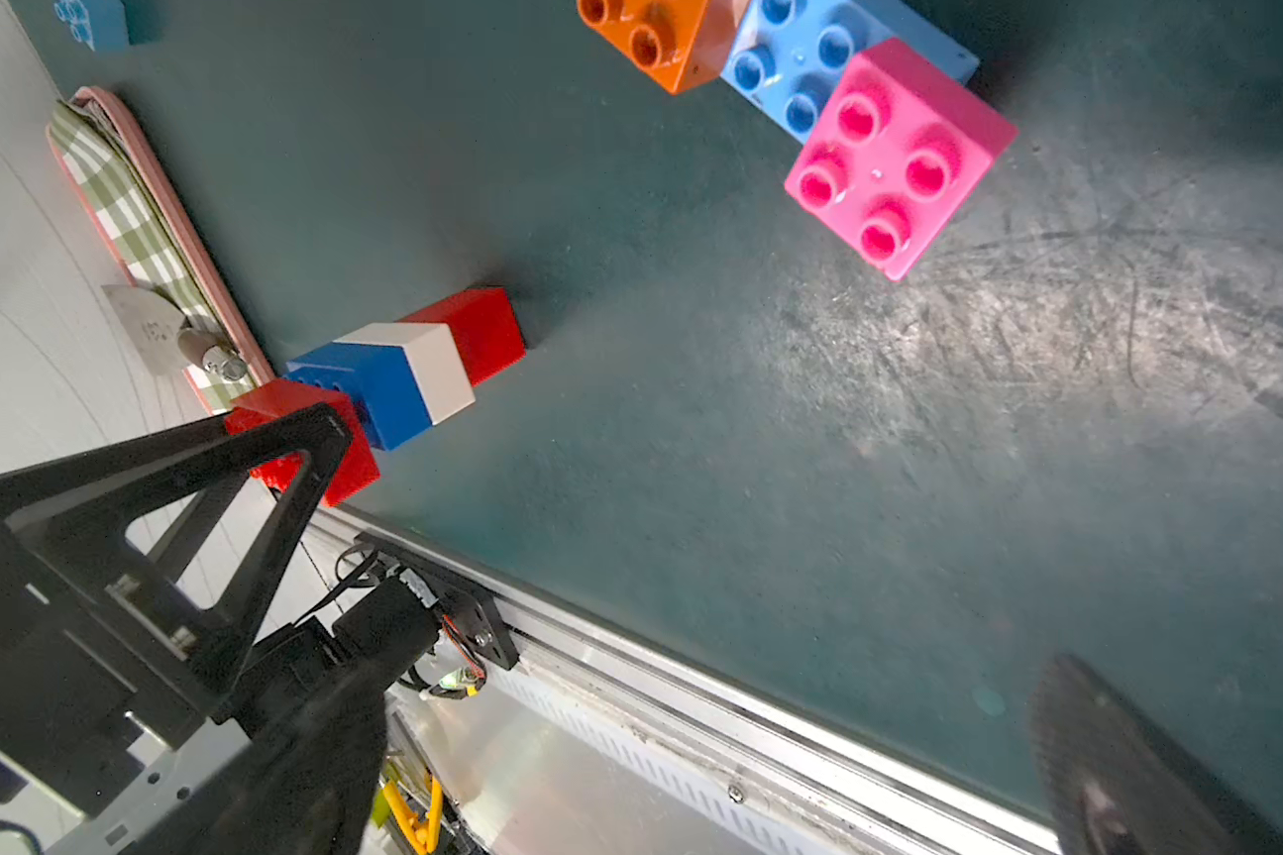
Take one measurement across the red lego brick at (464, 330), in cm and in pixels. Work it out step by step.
Physical size ≈ 3.6 cm
Edge pixels: (450, 297), (486, 379)
Size in the image = √((486 − 450)² + (379 − 297)²) = 90 px
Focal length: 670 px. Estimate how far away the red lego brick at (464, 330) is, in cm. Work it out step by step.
Distance = focal length × physical size / size in the image = 670 × 3.6 / 90 = 26.8 cm
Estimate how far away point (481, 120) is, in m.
0.259
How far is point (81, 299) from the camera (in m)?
0.602
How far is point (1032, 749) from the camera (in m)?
0.226
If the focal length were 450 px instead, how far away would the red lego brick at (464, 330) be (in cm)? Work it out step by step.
Distance = focal length × physical size / size in the image = 450 × 3.6 / 90 = 18.0 cm
